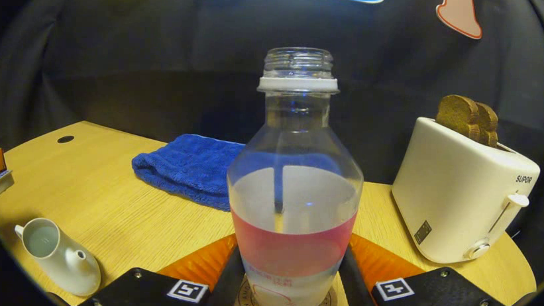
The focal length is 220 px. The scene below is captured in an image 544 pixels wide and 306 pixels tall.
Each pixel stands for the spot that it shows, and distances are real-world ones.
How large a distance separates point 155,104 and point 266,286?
0.450 m

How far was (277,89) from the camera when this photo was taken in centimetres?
6.4

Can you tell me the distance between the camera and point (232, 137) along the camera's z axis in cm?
39.6

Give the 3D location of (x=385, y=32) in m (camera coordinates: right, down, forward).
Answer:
(0.191, -0.235, 0.265)

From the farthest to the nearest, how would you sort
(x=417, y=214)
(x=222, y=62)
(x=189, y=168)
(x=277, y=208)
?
(x=222, y=62) > (x=189, y=168) > (x=417, y=214) > (x=277, y=208)

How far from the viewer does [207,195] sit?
256mm

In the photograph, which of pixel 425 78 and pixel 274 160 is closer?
pixel 274 160

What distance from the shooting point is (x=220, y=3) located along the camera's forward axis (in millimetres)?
284

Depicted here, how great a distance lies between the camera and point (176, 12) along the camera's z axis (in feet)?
0.983

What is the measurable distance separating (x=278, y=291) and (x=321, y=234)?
0.158 ft

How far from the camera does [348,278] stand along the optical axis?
0.264 feet

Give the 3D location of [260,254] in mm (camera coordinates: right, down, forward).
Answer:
(-5, 45, 74)

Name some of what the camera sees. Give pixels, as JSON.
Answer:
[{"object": "open teapot", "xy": [59, 257]}]

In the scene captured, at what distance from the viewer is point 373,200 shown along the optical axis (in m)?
0.301

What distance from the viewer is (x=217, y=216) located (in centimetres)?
24.2

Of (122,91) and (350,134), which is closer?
(350,134)

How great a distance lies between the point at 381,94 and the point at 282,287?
352 mm

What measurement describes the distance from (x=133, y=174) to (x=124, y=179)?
0.85 inches
